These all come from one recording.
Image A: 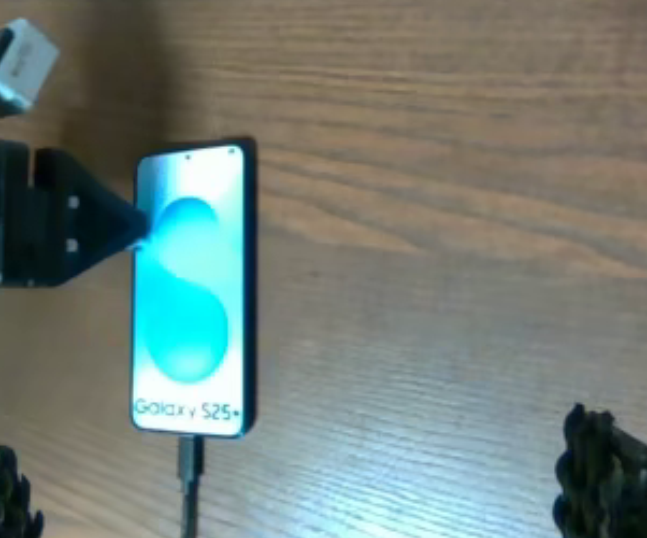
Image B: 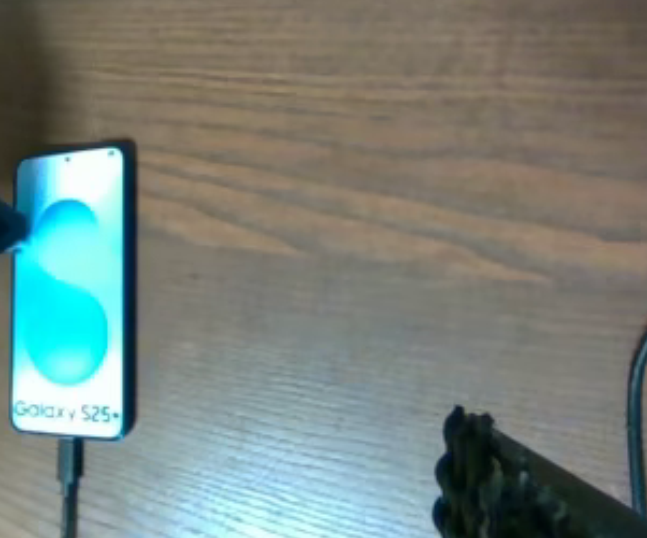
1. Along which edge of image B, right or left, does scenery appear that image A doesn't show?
right
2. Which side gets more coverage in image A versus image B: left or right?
left
